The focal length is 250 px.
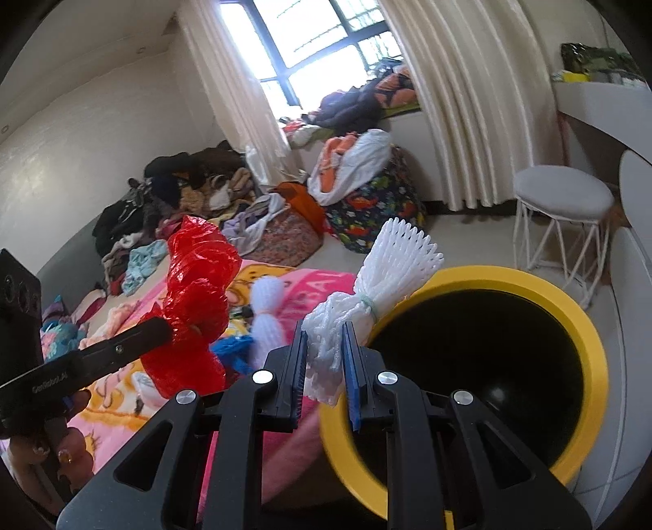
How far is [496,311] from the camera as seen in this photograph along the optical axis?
0.24 metres

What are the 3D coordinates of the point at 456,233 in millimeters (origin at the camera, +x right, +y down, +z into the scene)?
(708, -183, 1204)

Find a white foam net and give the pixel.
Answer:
(366, 294)

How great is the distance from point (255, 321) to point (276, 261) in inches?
47.54

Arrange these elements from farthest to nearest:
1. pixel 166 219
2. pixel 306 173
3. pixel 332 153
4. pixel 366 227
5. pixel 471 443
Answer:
pixel 306 173 → pixel 166 219 → pixel 366 227 → pixel 332 153 → pixel 471 443

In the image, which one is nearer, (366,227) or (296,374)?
(296,374)

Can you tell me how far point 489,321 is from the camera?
0.25 m

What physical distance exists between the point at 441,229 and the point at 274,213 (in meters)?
0.99

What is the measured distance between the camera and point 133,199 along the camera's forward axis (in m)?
1.48

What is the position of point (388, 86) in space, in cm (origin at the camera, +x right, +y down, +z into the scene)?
(35.5, -101.3, 110.1)

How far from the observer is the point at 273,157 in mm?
1679

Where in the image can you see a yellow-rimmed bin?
[586,338]

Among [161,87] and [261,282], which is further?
[161,87]

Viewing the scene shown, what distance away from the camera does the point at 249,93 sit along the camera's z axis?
1.41 metres

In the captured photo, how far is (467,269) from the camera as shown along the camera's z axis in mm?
262

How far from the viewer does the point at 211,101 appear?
160.8 centimetres

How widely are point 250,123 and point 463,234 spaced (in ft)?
5.18

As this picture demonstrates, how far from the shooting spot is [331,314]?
0.413ft

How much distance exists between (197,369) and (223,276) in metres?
0.07
